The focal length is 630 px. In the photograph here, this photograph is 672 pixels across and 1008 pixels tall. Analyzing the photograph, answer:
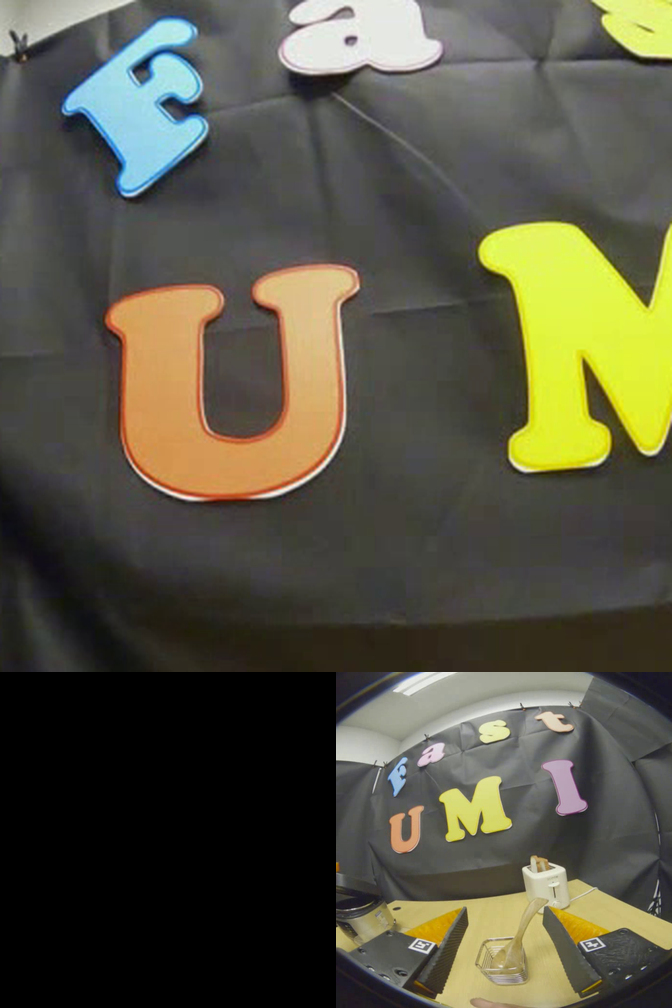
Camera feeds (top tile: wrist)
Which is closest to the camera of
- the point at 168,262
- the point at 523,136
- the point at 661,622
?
the point at 661,622

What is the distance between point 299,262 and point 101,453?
0.327m

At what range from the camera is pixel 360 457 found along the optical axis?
0.591 m

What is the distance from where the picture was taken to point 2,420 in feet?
2.151

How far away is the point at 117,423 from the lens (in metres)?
0.649

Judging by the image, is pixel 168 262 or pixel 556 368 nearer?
pixel 556 368

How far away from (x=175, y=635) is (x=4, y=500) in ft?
0.922

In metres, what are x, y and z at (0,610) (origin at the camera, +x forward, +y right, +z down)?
(0.601, -0.409, 0.375)

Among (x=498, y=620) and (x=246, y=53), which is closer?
(x=498, y=620)

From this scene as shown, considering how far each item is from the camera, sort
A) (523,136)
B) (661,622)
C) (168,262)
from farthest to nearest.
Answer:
(168,262), (523,136), (661,622)

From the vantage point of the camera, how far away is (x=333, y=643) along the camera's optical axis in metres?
0.535

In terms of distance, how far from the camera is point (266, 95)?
0.768 m

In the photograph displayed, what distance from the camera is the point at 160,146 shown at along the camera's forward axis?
2.587 ft

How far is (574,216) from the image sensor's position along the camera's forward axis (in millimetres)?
601

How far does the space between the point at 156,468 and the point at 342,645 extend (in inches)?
11.35

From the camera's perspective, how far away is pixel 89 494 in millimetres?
613

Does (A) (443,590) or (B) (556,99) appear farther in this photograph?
(B) (556,99)

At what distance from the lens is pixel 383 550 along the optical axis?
555 mm

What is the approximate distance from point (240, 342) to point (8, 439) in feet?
1.010

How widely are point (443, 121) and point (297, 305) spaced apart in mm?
305

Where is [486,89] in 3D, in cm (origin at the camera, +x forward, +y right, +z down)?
(67.1, 18.9, -33.9)

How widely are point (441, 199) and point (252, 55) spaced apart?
38.4cm

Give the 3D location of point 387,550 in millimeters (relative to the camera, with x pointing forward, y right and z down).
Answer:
(555, 55, 229)
